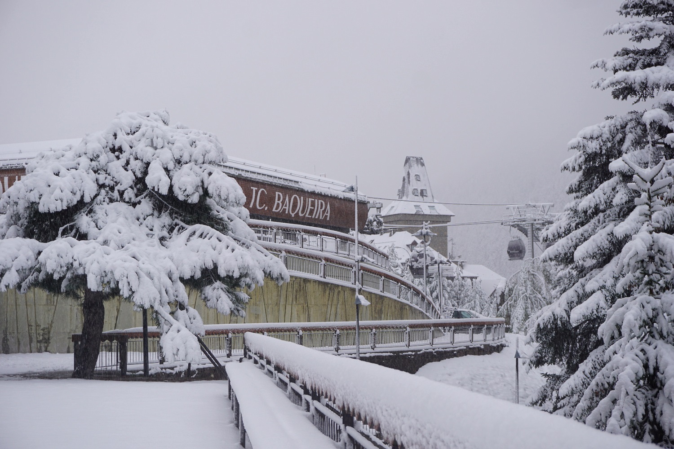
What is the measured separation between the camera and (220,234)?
16.6m

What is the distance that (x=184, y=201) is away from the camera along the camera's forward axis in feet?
56.4

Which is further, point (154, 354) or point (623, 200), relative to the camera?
point (154, 354)

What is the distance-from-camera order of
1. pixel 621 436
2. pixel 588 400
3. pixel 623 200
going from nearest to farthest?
pixel 621 436 < pixel 588 400 < pixel 623 200

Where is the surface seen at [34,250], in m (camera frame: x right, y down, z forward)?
(-7.22, 0.63, 14.63)

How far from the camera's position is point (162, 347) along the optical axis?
48.1ft

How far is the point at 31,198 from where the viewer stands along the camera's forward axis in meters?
15.0

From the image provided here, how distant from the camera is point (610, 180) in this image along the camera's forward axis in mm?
12641

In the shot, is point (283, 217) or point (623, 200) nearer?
point (623, 200)

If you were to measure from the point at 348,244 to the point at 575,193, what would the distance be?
22923 mm

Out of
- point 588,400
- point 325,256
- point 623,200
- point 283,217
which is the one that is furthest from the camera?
point 283,217

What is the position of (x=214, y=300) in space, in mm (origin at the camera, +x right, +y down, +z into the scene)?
(-3377, 2093, 16844)

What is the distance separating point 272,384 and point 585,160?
8.70 meters

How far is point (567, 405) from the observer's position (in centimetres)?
1261

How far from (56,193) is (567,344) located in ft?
41.2

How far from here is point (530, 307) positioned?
57719 mm

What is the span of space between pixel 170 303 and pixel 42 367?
7065mm

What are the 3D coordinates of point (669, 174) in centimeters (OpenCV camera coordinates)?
(594, -89, 1095)

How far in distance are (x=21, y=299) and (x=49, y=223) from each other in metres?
12.6

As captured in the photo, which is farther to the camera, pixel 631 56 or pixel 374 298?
pixel 374 298

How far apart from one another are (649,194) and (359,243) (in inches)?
1274

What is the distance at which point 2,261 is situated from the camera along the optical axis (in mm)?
13812

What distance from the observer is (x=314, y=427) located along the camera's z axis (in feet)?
21.8
